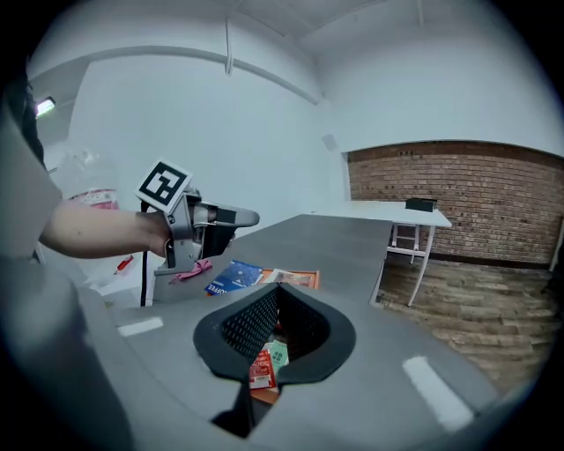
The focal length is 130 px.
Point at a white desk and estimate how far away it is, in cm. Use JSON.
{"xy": [391, 215], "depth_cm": 78.6}
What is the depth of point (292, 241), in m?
0.66
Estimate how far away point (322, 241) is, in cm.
60.6
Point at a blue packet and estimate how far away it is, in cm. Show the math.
Position in the image: (232, 275)
Edges: (210, 282), (261, 268)
Apparent size = sqrt((261 - 210)^2 + (282 - 268)^2) = 53 px
Real size: about 12.5 cm
Depth = focal length * real size / apparent size = 130 * 12.5 / 53 = 30.7 cm
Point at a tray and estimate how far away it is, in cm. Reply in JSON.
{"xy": [303, 278], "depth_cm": 27.5}
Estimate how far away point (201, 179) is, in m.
0.66
